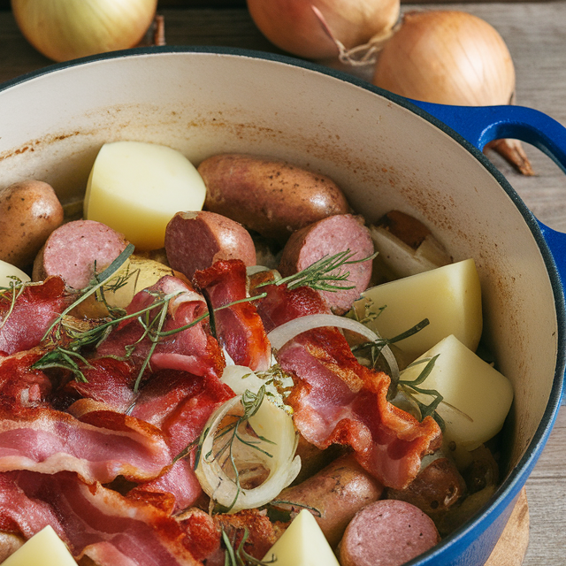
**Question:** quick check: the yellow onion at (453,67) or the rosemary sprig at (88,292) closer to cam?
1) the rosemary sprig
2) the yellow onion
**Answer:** 1)

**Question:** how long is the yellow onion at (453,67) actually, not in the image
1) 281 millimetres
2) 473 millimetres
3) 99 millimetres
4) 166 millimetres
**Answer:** 3)

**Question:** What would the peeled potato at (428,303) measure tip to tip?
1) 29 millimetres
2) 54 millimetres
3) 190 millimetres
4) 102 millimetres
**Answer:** 2)

